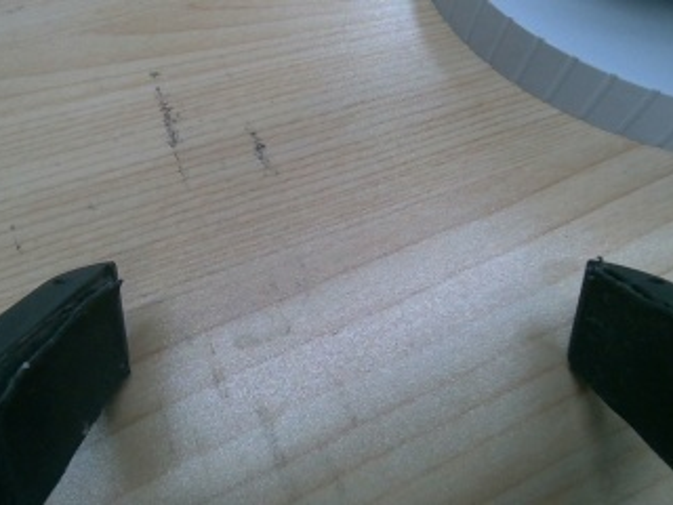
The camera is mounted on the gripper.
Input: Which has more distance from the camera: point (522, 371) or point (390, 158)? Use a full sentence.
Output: Of point (390, 158) and point (522, 371), the more distant from the viewpoint is point (390, 158).
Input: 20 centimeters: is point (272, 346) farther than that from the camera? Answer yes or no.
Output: No
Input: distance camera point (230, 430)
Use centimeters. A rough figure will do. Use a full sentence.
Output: In camera coordinates, point (230, 430) has a depth of 9 centimeters.
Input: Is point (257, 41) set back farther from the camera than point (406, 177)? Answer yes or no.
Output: Yes
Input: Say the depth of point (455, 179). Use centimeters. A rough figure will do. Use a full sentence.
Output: Point (455, 179) appears at a camera distance of 12 centimeters.
